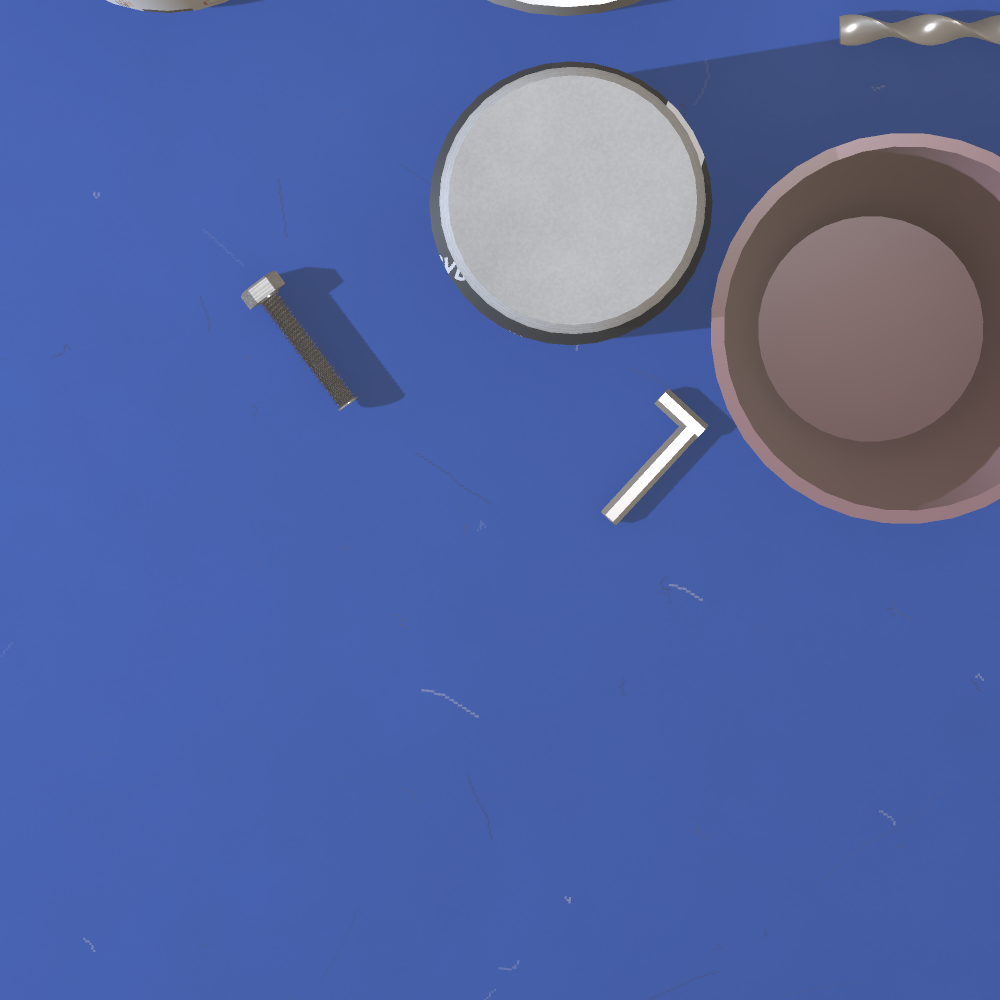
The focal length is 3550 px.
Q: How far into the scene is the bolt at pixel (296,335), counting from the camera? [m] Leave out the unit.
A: 0.867
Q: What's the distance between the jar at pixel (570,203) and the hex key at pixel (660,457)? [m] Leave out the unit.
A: 0.111
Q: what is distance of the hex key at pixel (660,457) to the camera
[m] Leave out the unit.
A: 0.872
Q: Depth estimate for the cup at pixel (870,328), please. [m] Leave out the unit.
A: 0.870
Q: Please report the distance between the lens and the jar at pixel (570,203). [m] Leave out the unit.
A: 0.778
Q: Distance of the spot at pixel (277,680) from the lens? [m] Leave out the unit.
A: 0.879
